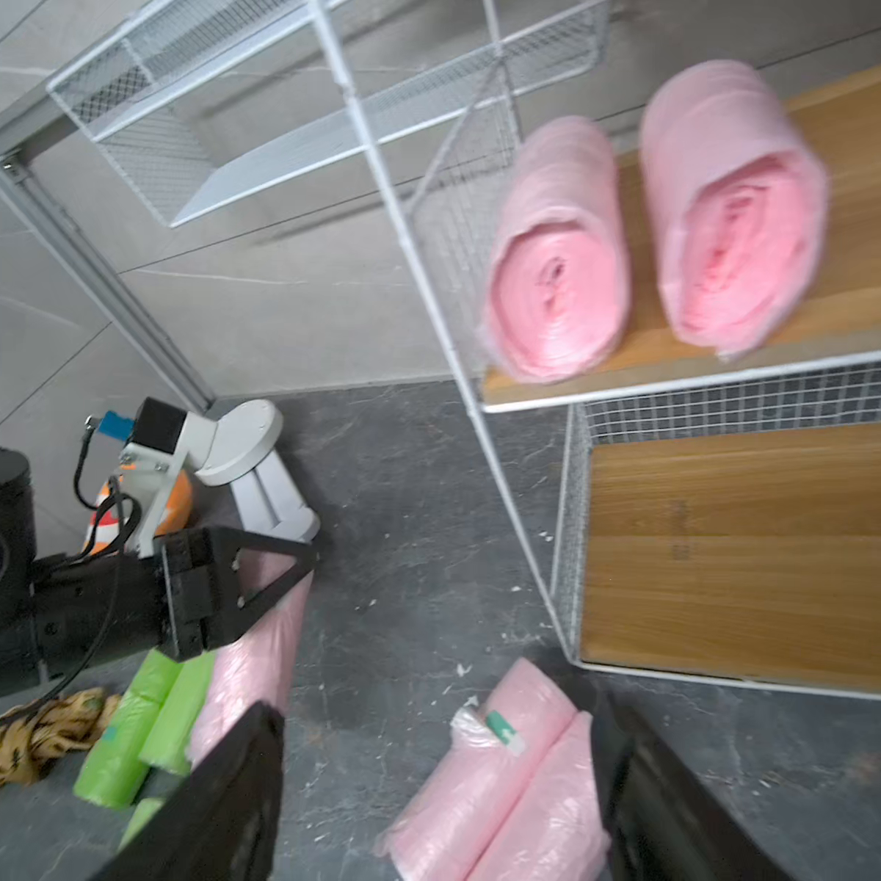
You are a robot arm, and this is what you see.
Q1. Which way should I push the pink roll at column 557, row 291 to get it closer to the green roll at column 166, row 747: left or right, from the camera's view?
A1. Left

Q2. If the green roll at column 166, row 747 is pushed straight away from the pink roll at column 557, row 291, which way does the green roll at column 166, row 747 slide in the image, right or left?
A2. Left

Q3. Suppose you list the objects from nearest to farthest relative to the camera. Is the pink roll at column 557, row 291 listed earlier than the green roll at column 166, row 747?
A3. Yes

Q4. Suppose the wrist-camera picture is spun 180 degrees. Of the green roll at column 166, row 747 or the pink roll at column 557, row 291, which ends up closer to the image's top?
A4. The green roll

